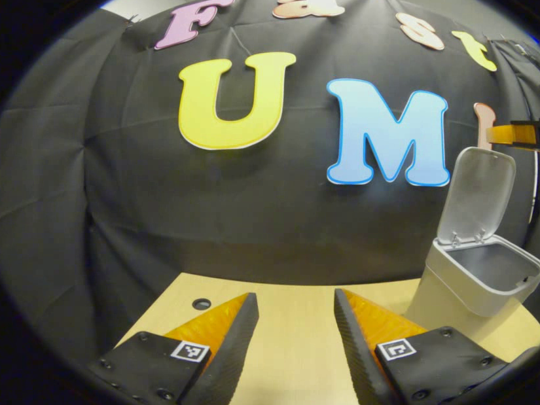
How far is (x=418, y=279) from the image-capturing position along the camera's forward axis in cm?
52.0

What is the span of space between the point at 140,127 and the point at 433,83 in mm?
887

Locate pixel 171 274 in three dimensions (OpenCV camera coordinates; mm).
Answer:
(-374, 299, 677)

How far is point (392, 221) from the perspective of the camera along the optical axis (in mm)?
519

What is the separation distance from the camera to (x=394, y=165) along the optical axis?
0.461 m

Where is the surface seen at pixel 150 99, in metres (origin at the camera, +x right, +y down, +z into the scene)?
(-0.388, -0.362, 0.504)

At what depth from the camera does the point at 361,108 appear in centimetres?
43.9

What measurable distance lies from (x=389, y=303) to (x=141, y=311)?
3.584 ft

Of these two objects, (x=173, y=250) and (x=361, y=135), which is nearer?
(x=361, y=135)

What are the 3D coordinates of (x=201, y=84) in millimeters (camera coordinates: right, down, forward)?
(-200, -367, 475)

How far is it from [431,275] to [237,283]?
0.567m

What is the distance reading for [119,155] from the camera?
0.562 meters

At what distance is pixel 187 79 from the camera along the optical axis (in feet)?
1.556

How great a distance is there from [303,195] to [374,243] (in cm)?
26.9

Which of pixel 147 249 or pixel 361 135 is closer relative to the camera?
pixel 361 135

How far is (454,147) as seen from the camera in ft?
1.255

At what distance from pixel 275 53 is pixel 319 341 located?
0.851 meters

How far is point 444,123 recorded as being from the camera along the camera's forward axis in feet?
1.247

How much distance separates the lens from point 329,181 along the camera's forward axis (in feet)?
1.687

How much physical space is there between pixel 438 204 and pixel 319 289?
470mm
